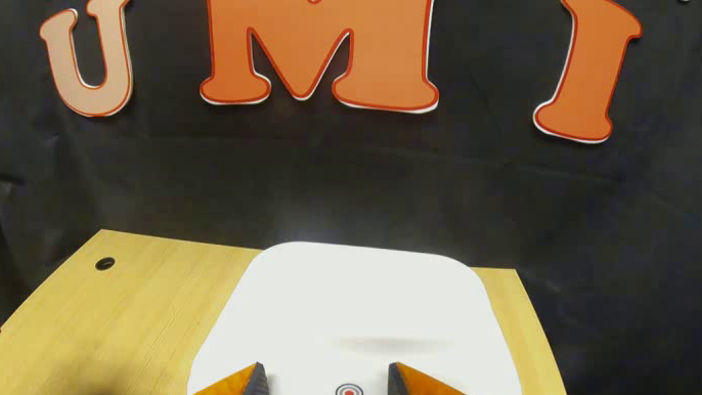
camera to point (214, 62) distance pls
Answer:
42.7 centimetres
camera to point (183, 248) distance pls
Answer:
71.9 centimetres
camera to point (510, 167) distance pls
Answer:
48.8 centimetres
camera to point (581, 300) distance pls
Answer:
59.2 centimetres
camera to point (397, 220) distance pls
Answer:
59.0 centimetres
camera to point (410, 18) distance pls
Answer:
36.0 centimetres
